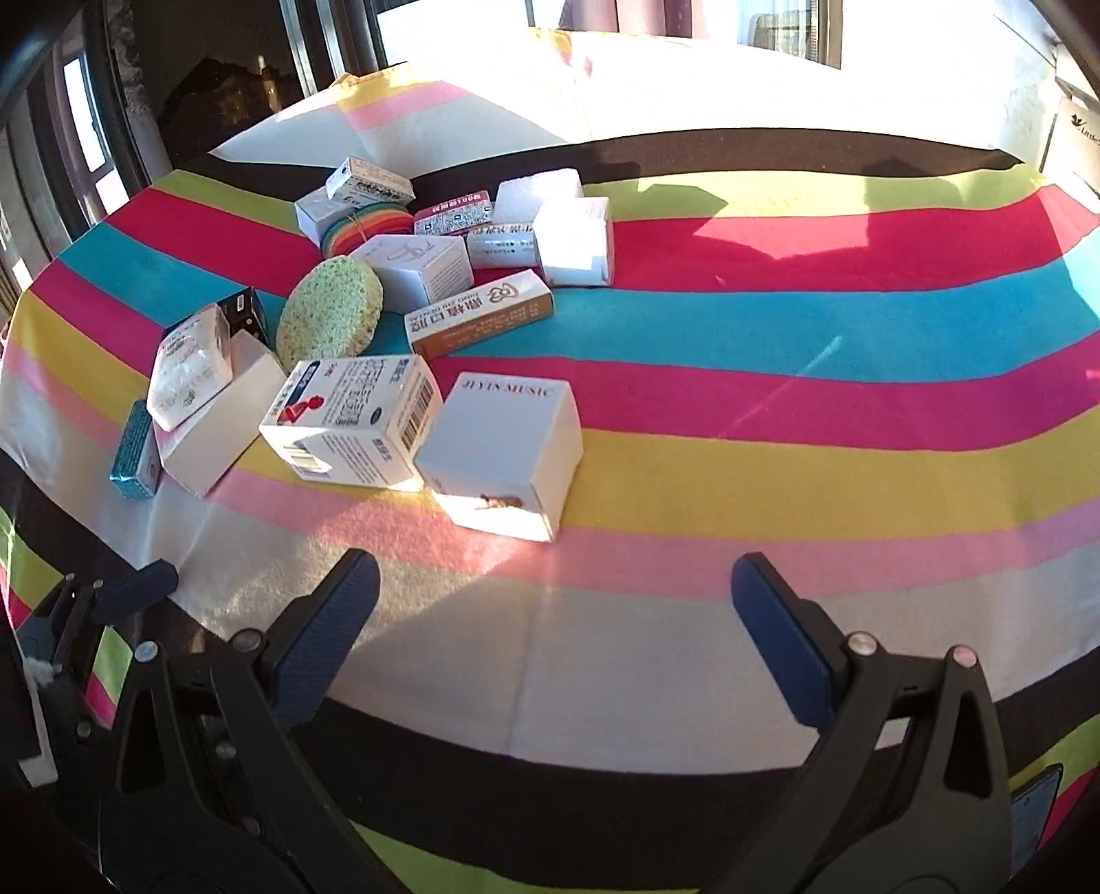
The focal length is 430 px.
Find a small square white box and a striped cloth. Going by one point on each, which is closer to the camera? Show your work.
Small square white box: at (498, 457), depth ≈ 11.9 cm
Striped cloth: at (838, 361), depth ≈ 17.8 cm
Depths: 11.9 < 17.8
Closer to the camera: small square white box
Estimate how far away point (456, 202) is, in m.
0.264
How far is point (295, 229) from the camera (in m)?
0.294
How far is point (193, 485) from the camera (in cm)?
16.2
